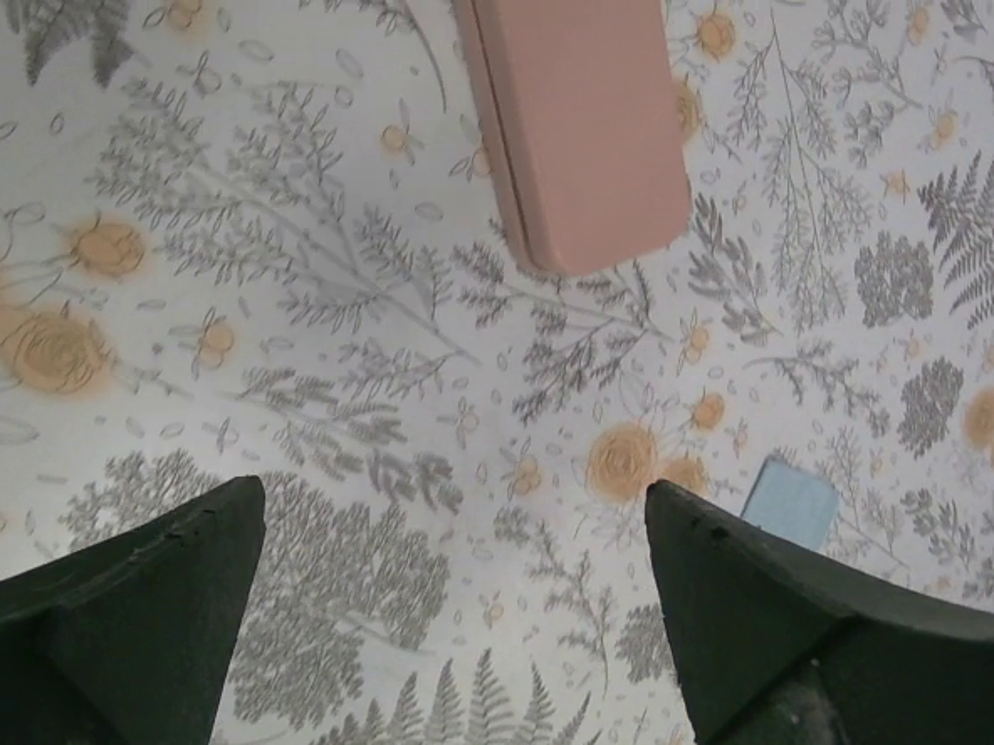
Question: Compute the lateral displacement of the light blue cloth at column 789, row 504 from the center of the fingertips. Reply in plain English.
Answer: Should be 18.9 cm right.

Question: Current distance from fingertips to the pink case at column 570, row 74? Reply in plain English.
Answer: That's about 16.7 cm.

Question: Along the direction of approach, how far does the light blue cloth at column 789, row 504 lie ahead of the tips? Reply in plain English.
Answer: 11.7 cm from the fingertips.

